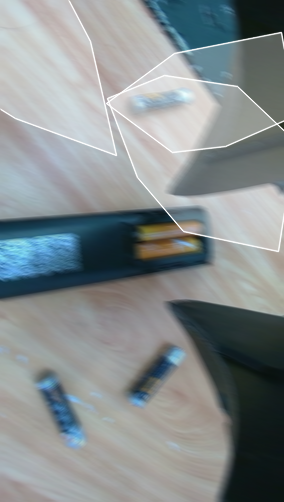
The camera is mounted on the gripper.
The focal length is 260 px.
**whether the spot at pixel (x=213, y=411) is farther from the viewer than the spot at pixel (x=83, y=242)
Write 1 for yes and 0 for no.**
1

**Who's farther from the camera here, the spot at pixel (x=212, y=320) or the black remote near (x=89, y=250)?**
black remote near (x=89, y=250)

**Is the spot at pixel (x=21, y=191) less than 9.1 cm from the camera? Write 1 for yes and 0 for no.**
0

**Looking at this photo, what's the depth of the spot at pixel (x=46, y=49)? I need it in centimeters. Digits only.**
14.5

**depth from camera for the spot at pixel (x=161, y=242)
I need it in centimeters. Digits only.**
15.5

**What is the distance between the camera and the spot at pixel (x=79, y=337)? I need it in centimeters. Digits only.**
14.9

